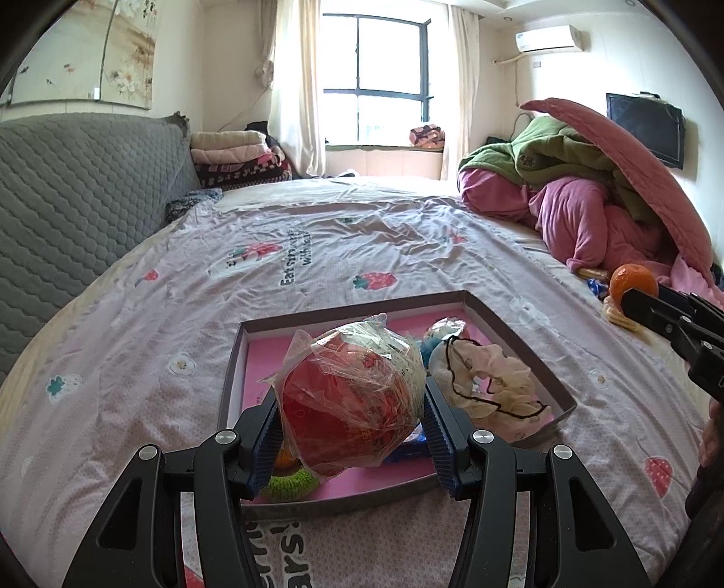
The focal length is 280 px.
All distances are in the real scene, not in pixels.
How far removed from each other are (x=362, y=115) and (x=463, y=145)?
131.8 cm

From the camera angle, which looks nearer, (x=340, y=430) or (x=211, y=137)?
(x=340, y=430)

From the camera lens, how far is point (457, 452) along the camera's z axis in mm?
72

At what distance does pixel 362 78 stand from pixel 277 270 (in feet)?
11.36

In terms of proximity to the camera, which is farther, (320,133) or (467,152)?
(467,152)

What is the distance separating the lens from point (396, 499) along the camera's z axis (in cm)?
16.6

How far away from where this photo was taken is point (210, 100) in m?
1.79

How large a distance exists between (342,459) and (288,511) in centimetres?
11.9

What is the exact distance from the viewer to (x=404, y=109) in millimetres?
2852

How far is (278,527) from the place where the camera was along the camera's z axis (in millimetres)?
150

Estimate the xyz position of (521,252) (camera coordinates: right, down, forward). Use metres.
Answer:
(0.372, -0.132, 0.548)

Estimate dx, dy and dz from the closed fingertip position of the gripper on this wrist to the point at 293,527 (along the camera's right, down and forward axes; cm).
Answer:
(-4.5, 11.9, 2.0)

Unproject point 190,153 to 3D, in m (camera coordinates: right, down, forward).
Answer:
(-1.063, -1.001, 1.336)

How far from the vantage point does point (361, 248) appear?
57.1cm

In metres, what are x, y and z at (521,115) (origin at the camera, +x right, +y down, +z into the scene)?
(1.919, -2.283, 2.239)

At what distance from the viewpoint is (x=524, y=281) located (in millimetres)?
454

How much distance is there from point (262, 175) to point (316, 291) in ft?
5.16

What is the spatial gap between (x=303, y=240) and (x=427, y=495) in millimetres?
547

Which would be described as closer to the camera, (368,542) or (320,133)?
(368,542)

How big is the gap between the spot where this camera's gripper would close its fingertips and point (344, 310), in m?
0.22

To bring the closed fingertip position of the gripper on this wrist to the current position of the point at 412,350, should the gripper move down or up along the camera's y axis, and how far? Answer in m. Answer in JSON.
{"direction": "up", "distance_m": 0.019}

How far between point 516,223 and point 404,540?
949mm

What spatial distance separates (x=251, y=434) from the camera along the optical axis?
7.6 centimetres

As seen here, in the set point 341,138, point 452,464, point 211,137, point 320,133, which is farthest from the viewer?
point 341,138

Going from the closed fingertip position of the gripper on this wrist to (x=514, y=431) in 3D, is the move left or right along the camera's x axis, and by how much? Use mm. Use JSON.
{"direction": "right", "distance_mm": 112}

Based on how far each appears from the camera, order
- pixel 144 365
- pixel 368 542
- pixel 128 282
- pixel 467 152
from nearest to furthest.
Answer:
pixel 368 542, pixel 144 365, pixel 128 282, pixel 467 152

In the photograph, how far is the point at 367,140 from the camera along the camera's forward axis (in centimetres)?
301.4
